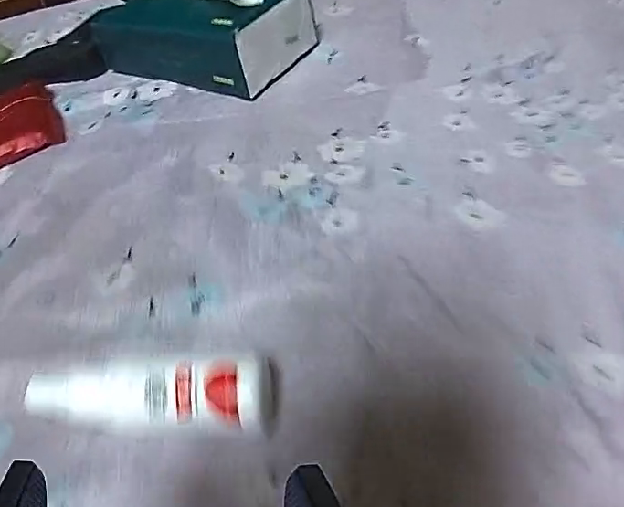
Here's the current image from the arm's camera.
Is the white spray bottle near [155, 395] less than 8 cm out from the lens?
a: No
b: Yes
a
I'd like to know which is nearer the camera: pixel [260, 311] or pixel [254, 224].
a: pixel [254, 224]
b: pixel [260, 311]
b
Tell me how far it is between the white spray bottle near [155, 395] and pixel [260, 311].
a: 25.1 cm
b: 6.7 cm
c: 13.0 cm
b
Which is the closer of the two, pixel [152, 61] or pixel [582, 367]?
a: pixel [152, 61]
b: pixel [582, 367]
b
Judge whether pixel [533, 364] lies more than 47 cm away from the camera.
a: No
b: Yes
a
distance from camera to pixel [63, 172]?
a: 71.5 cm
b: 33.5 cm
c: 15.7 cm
b
